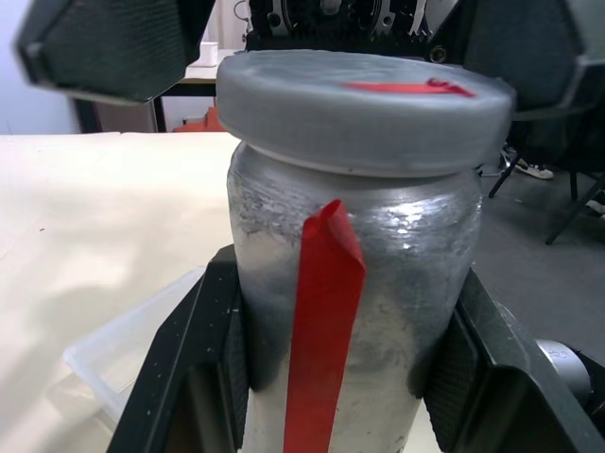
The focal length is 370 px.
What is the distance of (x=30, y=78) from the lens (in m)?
0.062

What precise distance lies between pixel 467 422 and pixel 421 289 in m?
0.027

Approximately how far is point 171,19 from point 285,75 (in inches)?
1.42

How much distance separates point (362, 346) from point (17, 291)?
0.364 meters

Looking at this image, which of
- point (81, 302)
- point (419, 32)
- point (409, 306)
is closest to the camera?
point (409, 306)

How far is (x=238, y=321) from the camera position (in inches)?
2.68

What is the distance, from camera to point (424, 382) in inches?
2.99

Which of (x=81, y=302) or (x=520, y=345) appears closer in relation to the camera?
(x=520, y=345)

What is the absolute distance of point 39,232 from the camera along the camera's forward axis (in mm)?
398

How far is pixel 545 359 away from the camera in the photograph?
2.33 inches

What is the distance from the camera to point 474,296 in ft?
0.230

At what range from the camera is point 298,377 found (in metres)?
0.065

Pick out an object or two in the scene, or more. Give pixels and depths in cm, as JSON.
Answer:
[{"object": "jar", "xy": [351, 311], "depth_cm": 5.9}]

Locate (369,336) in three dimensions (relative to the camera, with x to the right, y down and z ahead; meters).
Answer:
(0.011, 0.018, 0.062)

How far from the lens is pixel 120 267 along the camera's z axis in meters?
0.353

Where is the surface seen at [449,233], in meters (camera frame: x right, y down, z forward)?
(0.024, 0.001, 0.059)

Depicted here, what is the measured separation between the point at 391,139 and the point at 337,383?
4.3cm

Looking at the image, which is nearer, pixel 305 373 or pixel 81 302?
pixel 305 373
